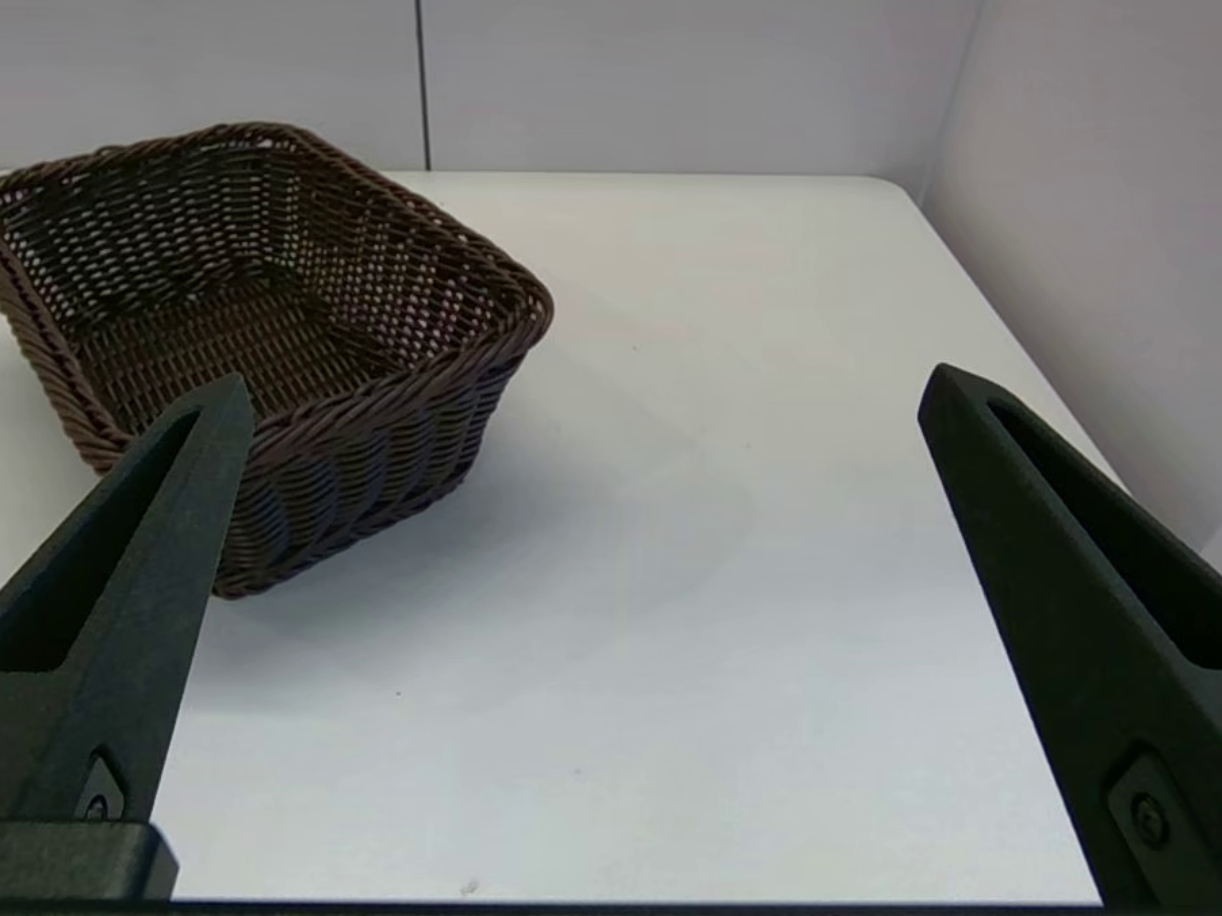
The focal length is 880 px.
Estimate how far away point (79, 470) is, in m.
0.443
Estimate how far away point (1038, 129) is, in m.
0.565
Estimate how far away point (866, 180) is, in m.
0.706
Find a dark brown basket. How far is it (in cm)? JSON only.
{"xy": [205, 255], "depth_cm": 54.0}
